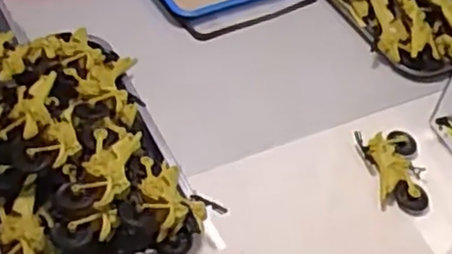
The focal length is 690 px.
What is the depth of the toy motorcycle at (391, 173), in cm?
84.8
